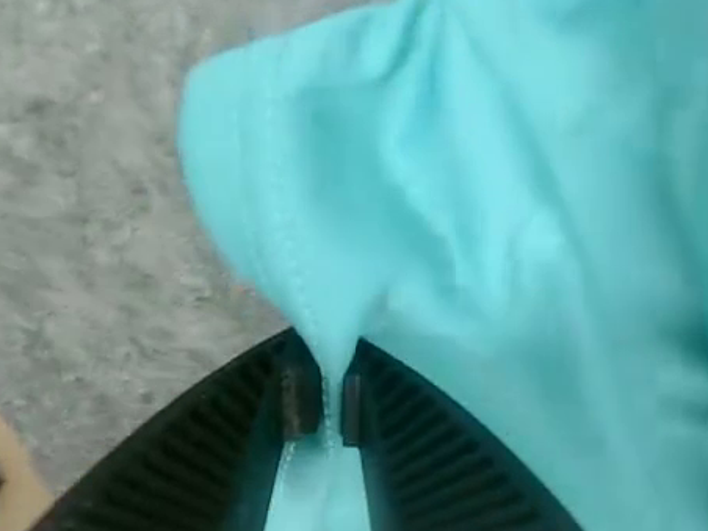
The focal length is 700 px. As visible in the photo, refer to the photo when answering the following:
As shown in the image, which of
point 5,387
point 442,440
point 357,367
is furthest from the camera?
point 5,387

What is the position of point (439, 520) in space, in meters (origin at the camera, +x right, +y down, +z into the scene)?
(0.011, 0.031, 0.088)

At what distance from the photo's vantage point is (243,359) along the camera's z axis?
0.394 ft

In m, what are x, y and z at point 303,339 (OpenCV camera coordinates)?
(-0.009, 0.013, 0.128)

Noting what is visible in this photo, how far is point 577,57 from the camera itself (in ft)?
0.352

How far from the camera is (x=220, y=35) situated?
109 mm

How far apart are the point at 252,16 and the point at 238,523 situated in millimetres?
73

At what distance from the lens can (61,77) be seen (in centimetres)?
11.4

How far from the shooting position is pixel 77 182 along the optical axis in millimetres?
123

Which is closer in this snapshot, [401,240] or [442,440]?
[442,440]

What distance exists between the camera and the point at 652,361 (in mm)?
132

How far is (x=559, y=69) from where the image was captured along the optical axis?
10.8 cm

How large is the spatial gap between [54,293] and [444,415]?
3.00 inches

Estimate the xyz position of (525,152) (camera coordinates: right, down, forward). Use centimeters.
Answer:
(2.8, -1.9, 11.5)

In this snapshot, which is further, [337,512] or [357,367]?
[337,512]

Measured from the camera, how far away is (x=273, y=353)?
0.403 feet

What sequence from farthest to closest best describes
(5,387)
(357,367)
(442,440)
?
(5,387), (357,367), (442,440)

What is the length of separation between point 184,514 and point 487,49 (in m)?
0.078

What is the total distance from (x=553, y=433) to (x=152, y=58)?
0.101 metres

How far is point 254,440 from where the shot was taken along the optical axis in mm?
103

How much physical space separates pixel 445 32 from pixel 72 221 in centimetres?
7.2

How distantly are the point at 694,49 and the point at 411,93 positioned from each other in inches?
1.72

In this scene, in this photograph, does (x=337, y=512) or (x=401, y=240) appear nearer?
(x=401, y=240)
